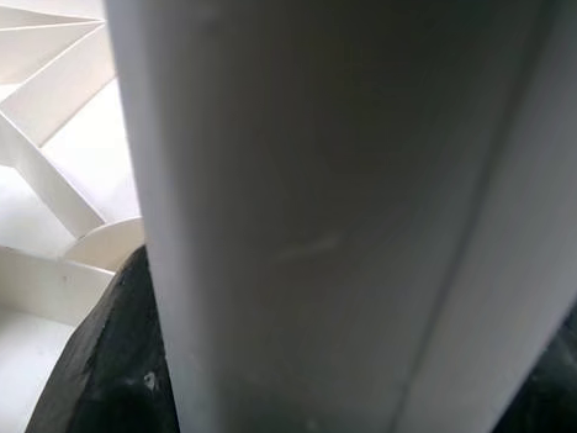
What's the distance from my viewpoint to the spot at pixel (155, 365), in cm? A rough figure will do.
It's roughly 6 cm from the lens.
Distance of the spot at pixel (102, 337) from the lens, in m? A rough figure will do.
Around 0.06 m.
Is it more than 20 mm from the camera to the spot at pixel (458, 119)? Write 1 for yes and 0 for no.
1
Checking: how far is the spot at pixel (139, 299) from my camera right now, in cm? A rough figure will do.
The camera is 6 cm from the spot at pixel (139, 299).
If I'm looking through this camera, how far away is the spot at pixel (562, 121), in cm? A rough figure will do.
The spot at pixel (562, 121) sits about 5 cm away.
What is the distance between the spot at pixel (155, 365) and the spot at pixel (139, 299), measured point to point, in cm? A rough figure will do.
1 cm or so.
